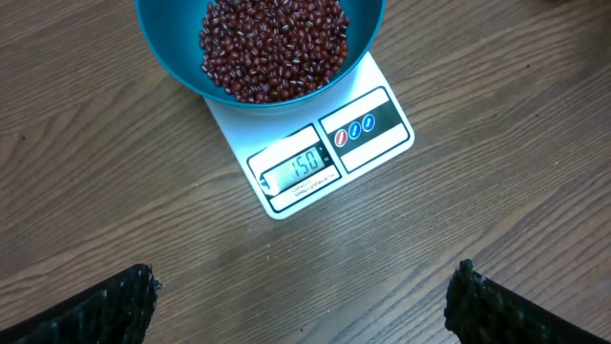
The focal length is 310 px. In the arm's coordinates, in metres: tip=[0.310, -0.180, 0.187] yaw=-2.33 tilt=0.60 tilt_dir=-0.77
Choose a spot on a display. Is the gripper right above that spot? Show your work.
Display: pixel (301, 167)
Going straight down, the gripper lands at: (302, 238)
Error right in the picture ≈ -0.002 m
Error up in the picture ≈ 0.063 m
Picture right, in the arm's axes = (cos(yaw), sin(yaw)) = (cos(-2.33), sin(-2.33)) = (-0.688, -0.725)
Picture up, in the arm's axes = (-sin(yaw), cos(yaw)) = (0.725, -0.688)
Move = error right × picture right + error up × picture up = -0.002 × (-0.688, -0.725) + 0.063 × (0.725, -0.688) = (0.047, -0.042) m
Target = tip + move = (0.310, -0.180) + (0.047, -0.042) = (0.357, -0.222) m
Length of the move = √(0.047² + (-0.042)²) = 0.063 m
Lined up (within 0.02 m)? 0.063 ≥ 0.02, so no
